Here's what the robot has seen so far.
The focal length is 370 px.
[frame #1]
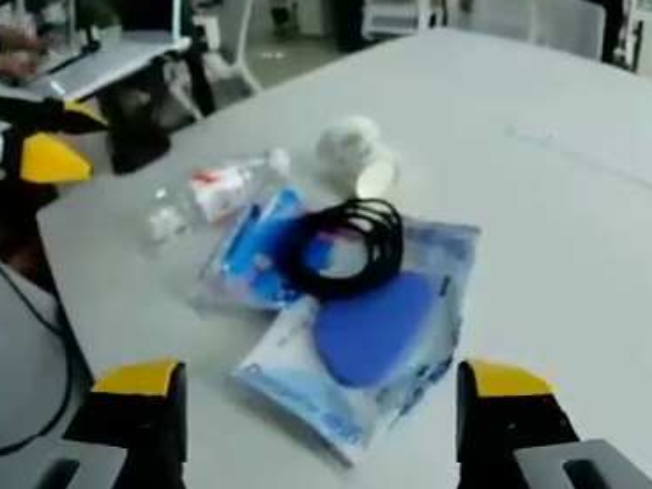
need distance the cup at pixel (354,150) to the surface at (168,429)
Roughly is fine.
334 millimeters
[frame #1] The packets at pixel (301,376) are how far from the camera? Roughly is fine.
248 millimeters
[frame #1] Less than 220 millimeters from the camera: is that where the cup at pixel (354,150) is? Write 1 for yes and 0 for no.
0
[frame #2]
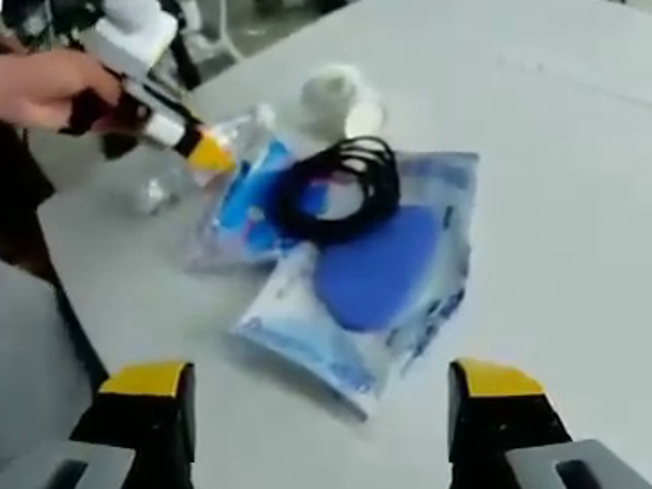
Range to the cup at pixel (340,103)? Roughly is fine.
343 millimeters
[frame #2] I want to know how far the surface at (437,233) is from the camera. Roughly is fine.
266 millimeters
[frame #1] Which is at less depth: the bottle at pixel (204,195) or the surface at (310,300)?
The surface at (310,300)
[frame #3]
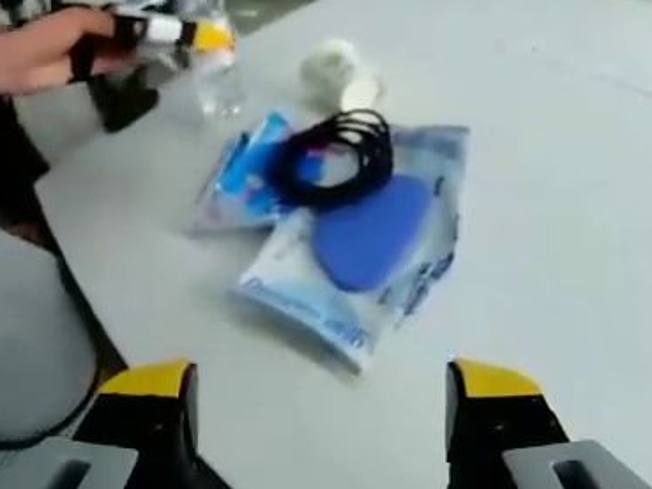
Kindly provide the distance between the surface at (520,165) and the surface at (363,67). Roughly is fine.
183 millimeters
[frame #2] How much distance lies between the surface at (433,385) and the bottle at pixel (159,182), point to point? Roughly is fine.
361 millimeters
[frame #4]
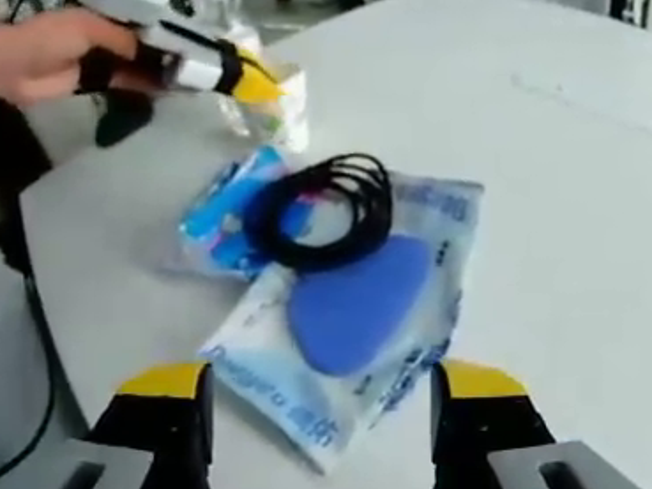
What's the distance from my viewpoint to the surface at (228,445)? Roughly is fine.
188 millimeters
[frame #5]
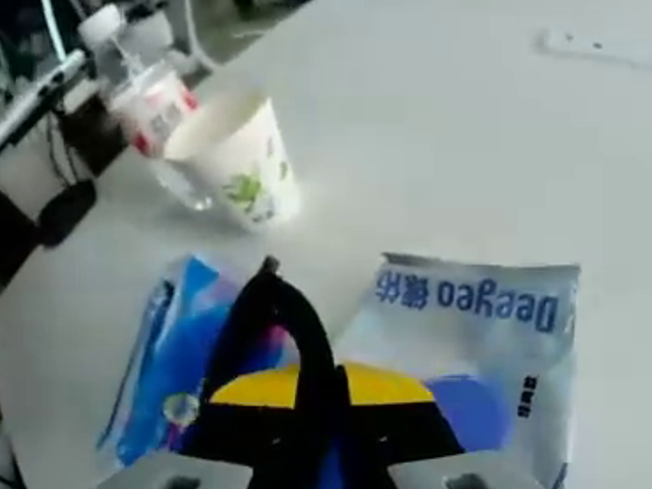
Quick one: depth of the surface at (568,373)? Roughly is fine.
127 millimeters
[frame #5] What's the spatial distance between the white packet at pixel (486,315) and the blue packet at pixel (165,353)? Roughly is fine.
164 millimeters
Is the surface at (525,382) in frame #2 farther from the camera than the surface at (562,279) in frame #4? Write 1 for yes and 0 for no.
0
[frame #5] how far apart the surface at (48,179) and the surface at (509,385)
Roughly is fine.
1852 millimeters
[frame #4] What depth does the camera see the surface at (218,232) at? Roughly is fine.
266 millimeters
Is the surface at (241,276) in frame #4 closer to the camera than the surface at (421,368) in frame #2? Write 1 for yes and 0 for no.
0
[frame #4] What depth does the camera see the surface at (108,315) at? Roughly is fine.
260 millimeters
